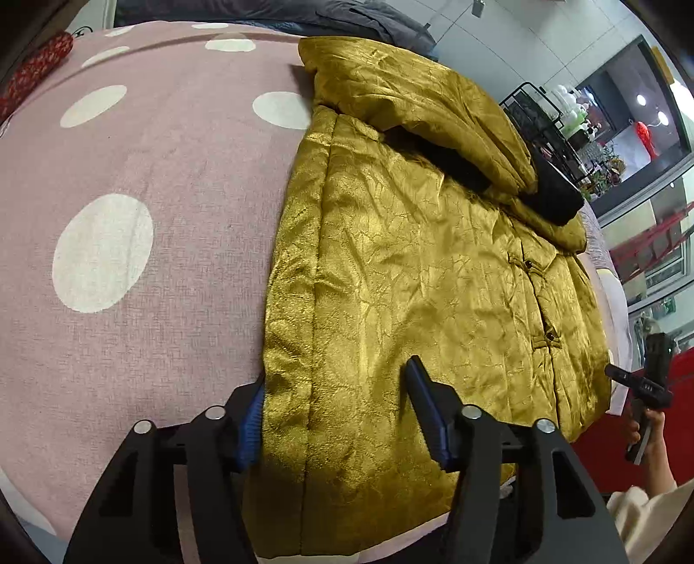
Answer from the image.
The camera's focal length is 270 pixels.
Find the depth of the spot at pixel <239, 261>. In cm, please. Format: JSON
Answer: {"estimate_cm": 13.4}
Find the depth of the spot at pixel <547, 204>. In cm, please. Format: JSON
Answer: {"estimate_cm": 27.4}
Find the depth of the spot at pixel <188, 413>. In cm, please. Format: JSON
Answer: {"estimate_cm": 9.5}
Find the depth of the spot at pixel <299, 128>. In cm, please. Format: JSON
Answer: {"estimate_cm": 19.6}
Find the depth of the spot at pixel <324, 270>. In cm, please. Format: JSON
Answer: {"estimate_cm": 12.8}
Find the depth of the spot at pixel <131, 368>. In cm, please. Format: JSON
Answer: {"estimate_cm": 9.0}
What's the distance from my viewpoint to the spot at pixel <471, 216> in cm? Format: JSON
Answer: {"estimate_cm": 22.6}
